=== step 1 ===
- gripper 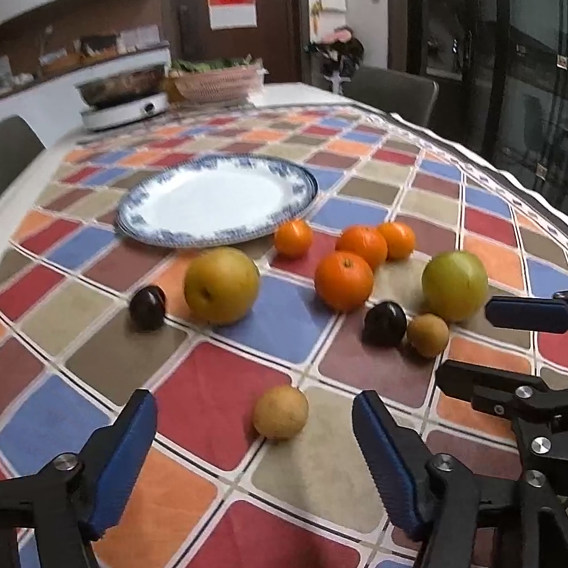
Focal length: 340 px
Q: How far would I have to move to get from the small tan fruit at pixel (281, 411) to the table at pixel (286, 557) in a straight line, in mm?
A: 70
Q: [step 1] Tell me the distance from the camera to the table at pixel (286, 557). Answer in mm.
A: 121
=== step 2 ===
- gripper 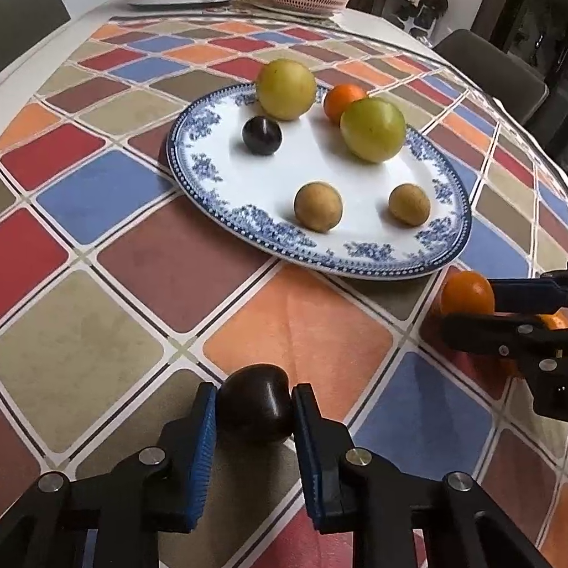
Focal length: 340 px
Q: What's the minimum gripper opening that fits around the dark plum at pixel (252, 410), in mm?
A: 25
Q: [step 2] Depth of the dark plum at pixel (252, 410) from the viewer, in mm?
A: 105
